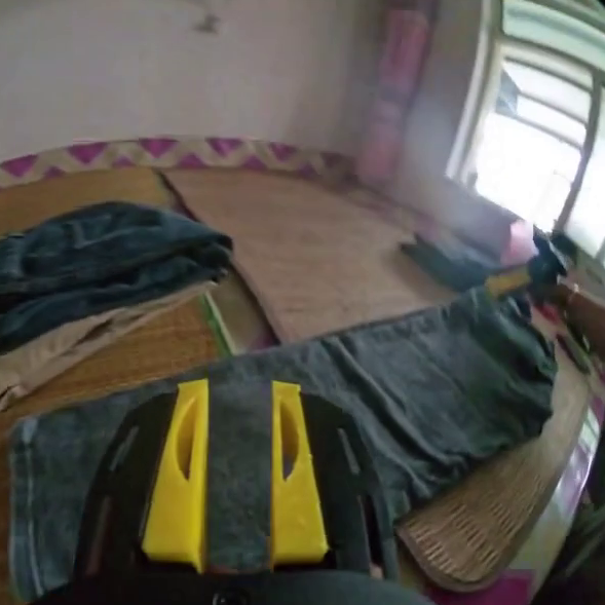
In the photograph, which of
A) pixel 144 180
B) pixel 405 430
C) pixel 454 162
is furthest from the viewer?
pixel 454 162

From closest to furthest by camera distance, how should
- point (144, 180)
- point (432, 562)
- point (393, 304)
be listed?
point (432, 562), point (393, 304), point (144, 180)

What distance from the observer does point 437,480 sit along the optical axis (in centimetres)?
32.0

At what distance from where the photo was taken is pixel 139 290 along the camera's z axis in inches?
16.14

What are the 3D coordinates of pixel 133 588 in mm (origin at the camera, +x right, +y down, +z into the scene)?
(-30, 53, 30)

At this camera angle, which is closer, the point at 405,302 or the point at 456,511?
the point at 456,511

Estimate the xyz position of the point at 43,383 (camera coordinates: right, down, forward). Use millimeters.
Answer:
(-337, 87, 269)

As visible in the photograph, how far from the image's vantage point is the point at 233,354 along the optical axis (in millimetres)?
406

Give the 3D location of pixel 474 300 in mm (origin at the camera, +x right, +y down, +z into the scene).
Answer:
(515, -32, 818)

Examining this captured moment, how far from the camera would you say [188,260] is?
480mm

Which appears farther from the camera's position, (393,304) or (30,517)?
(393,304)

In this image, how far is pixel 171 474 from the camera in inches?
2.52

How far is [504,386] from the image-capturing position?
22.06 inches

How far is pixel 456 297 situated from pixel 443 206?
1.378m

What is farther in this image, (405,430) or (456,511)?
(405,430)

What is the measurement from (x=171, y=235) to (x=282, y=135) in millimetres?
1977

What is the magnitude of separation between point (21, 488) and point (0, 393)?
0.123 m

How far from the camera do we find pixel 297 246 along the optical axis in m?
0.869

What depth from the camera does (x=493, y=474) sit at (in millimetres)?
352

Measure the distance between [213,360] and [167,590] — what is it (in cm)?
36.8

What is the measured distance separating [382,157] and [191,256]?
2138 mm

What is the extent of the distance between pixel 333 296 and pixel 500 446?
1.456 feet

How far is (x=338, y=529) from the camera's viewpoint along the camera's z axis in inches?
2.20
